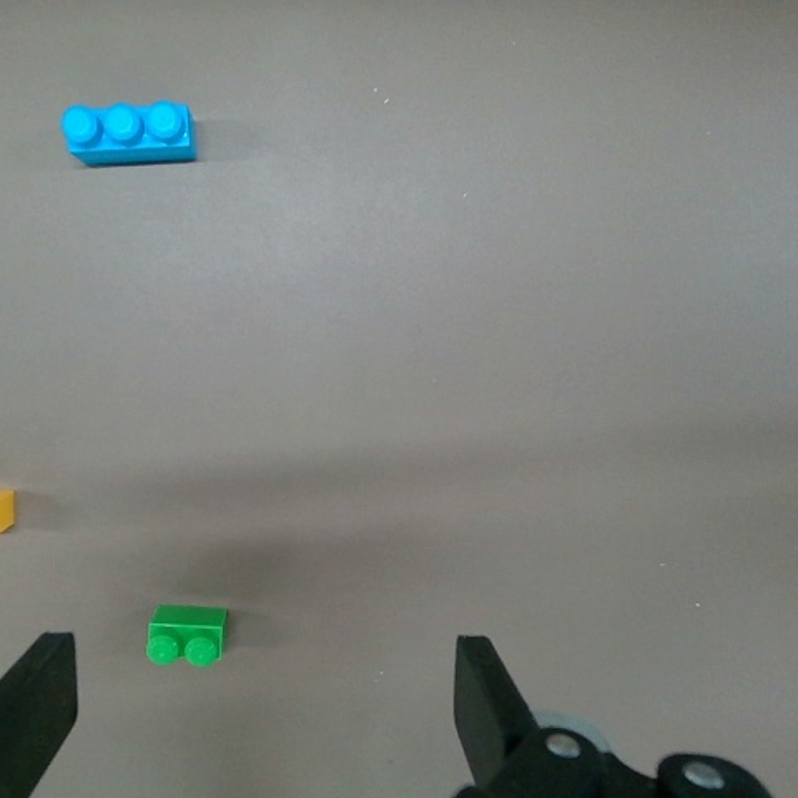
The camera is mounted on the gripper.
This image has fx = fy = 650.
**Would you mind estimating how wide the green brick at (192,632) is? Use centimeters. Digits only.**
6.3

